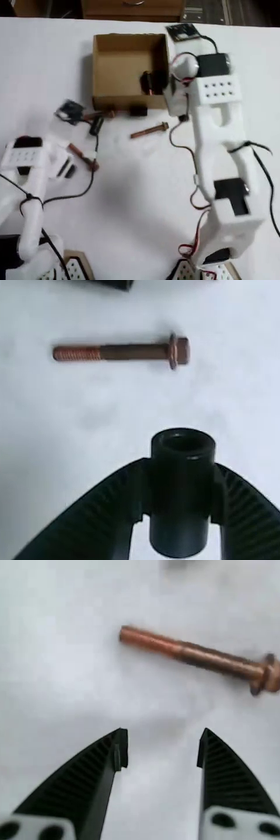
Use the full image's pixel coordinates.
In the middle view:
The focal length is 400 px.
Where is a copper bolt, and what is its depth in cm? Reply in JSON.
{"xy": [119, 352], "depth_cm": 21.6}
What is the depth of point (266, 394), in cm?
23.1
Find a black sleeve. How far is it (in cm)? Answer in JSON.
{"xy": [180, 502], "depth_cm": 12.6}
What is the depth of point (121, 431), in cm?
23.7
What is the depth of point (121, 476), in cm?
12.3
